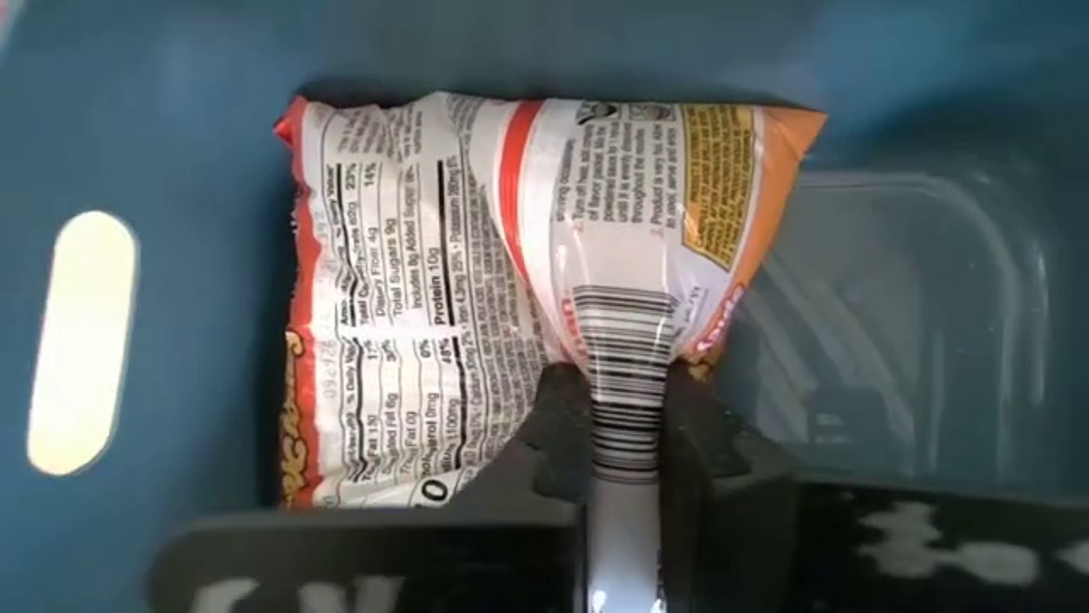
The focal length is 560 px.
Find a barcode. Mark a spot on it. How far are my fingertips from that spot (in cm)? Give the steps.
Where the fingertips would meet: pixel (597, 401), depth: about 10.9 cm
Barcode: pixel (625, 315), depth: about 9.3 cm
Ahead = object depth - fingertip depth = 9.3 - 10.9 = -1.6 cm
Right of the fingertips: about 0.3 cm
Down from the fingertips: about -1.7 cm
Total distance = sqrt(ahead^2 + right^2 + down^2) = sqrt((-1.6)^2 + 0.3^2 + (-1.7)^2) = 2.4 cm
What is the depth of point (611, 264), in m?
0.093
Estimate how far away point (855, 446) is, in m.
0.120
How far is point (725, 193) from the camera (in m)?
0.095
